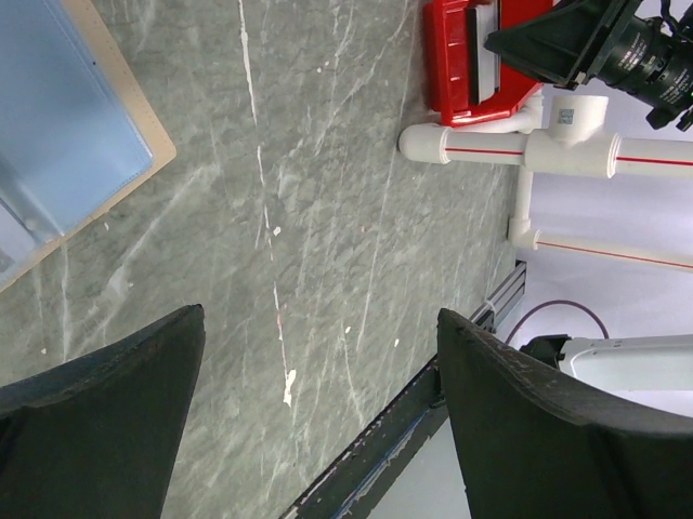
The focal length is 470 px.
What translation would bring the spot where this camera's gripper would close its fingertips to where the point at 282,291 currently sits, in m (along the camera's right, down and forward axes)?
(-0.040, 0.006, 0.205)

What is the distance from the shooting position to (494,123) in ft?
1.602

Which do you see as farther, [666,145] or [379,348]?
[379,348]

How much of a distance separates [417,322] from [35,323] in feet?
1.372

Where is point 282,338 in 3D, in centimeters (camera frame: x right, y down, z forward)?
(-5.0, 6.2, 36.5)

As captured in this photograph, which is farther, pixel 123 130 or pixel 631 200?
pixel 631 200

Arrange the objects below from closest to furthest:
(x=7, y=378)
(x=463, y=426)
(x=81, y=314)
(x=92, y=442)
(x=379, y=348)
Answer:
1. (x=92, y=442)
2. (x=463, y=426)
3. (x=7, y=378)
4. (x=81, y=314)
5. (x=379, y=348)

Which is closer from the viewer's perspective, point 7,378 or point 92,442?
point 92,442

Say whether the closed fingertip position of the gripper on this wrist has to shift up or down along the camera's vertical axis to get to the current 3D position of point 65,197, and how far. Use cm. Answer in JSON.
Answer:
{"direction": "up", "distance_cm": 4.6}

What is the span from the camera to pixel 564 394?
0.082 metres

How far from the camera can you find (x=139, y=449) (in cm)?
10.0

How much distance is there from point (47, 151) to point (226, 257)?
12.7cm

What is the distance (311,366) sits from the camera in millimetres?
404

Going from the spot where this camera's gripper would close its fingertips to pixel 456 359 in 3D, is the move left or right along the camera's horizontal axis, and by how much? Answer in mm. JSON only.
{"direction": "right", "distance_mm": 38}

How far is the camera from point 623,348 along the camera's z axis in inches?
22.17

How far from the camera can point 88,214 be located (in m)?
0.218

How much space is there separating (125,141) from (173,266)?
7.8 centimetres

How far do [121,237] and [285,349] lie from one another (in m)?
0.167

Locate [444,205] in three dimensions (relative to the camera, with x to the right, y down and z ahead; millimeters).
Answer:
(117, -64, 565)

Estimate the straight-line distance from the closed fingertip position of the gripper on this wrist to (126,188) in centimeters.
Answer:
14.8

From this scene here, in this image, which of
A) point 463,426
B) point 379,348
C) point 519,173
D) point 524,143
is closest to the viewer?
point 463,426

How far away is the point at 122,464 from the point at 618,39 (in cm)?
48.4

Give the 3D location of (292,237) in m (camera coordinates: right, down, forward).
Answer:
(-0.041, -0.017, 0.354)

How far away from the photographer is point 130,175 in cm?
23.2

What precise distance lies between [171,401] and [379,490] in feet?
1.662

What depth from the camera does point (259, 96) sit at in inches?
11.86

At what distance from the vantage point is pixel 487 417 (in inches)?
3.93
